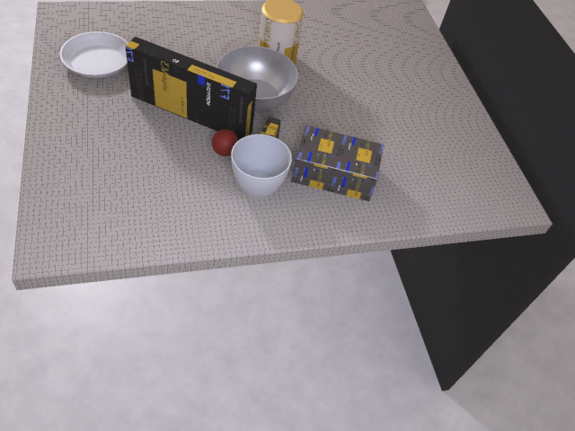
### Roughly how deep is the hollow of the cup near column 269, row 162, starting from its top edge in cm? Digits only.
6.1

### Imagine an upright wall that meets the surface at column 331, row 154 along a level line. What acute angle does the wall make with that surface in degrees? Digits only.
90

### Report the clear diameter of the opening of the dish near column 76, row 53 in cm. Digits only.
11.5

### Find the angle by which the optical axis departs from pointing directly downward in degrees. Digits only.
38

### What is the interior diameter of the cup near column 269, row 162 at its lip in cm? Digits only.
8.6

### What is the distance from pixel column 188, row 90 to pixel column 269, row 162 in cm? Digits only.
17.5

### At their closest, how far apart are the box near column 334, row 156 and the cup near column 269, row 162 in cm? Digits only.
0.9

